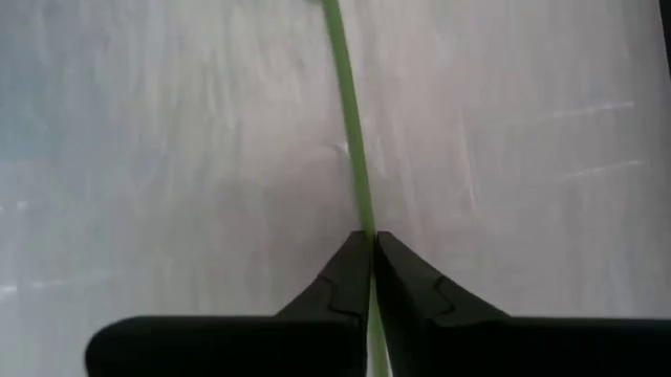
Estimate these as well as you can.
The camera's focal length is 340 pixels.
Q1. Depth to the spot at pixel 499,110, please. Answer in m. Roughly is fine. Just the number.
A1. 0.11

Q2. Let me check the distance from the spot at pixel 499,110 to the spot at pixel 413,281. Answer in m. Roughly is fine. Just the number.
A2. 0.07

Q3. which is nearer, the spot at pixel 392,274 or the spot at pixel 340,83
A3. spot at pixel 392,274

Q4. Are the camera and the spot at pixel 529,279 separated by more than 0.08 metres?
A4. Yep.

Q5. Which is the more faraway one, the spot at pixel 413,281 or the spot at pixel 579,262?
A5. spot at pixel 579,262

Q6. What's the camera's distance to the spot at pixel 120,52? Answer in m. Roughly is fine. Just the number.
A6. 0.11

